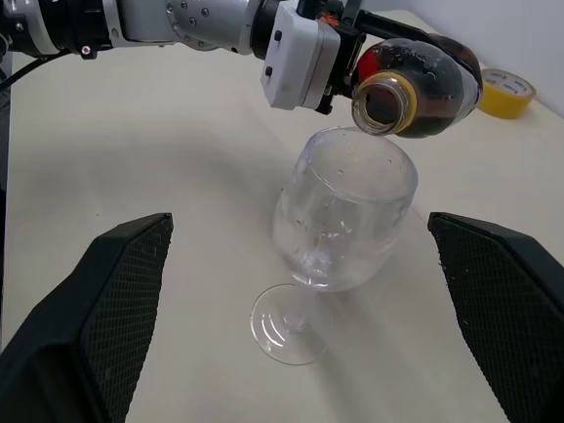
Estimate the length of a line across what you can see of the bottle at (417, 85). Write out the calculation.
True size ≈ 5.0 cm
Edge pixels: (417, 41), (417, 137)
Size in the image = 137 − 41 = 96 px
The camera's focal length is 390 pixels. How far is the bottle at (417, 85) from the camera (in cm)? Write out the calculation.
Distance from the camera = focal length × true size / size in the image = 390 × 5.0 / 96 = 20.3 cm
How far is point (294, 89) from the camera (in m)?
0.216
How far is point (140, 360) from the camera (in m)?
0.078
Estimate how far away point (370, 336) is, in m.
0.312
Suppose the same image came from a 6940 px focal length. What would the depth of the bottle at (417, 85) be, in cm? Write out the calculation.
Distance from the camera = focal length × true size / size in the image = 6940 × 5.0 / 96 = 361.5 cm
